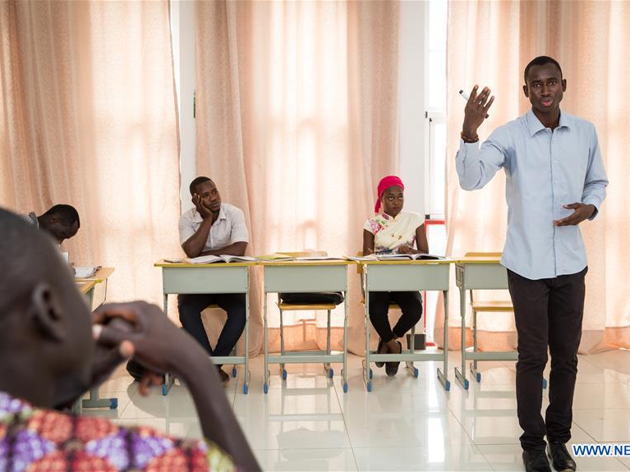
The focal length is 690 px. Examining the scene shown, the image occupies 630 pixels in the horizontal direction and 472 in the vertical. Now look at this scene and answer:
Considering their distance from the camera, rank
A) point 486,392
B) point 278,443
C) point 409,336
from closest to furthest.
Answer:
1. point 278,443
2. point 486,392
3. point 409,336

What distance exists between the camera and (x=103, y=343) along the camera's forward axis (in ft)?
2.28

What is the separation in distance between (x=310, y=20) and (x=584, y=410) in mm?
3265

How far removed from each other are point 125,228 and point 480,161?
315cm

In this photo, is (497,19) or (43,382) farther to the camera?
(497,19)

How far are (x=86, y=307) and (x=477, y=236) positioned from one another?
15.7 feet

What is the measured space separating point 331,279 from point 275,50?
1.91m

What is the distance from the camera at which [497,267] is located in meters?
4.29

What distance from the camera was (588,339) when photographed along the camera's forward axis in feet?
17.0

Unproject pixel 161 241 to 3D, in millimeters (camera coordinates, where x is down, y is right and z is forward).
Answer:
(42, -1122, 5068)

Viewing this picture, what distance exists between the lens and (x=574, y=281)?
8.87 ft

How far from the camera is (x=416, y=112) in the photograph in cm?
524

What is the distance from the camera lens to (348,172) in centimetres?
515

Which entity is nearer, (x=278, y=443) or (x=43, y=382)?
(x=43, y=382)

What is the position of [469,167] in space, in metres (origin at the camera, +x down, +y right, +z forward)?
(-0.26, 0.59, 2.63)

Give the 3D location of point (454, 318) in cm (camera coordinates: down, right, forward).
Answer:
(64, 107, 526)

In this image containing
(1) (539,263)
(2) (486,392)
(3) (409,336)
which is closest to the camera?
(1) (539,263)

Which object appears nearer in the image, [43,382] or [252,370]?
[43,382]

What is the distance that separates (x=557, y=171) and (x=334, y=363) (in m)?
2.67

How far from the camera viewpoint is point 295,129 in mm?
5158

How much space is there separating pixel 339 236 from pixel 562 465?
108 inches

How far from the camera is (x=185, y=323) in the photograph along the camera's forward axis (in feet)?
14.3

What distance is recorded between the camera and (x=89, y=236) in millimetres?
5006
